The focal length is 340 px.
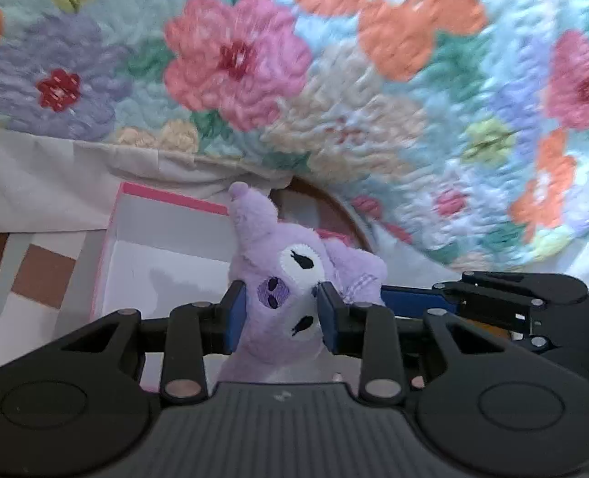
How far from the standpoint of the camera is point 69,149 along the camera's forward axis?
0.291 meters

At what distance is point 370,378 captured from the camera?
6.7 cm

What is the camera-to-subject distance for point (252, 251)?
0.143 meters

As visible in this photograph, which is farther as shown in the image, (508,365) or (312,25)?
(312,25)

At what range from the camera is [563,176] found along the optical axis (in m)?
0.386

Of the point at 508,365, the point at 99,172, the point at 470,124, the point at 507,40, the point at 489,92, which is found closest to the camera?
the point at 508,365

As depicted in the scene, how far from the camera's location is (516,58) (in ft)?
0.772

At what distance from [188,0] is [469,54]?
268 millimetres

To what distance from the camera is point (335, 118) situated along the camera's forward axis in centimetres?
31.5

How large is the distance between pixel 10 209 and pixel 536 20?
0.569m

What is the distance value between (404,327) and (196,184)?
1.253ft

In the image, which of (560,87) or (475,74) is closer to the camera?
(475,74)

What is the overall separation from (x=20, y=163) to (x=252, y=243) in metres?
0.300

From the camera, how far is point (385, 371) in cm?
7.0

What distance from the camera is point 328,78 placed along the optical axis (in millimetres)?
281

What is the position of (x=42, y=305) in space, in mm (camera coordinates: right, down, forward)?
(-266, 78, 288)

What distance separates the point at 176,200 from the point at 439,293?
0.269m

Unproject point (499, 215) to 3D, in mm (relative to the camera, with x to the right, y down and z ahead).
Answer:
(249, -24, 362)

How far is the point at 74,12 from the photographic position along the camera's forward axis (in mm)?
193

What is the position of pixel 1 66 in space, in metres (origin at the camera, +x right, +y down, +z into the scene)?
(-0.251, -0.142, 0.182)

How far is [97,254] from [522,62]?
50.0 cm

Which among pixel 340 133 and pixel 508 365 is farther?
pixel 340 133

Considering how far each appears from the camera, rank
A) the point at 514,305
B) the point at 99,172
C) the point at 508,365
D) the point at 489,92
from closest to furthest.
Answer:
the point at 508,365 < the point at 514,305 < the point at 489,92 < the point at 99,172
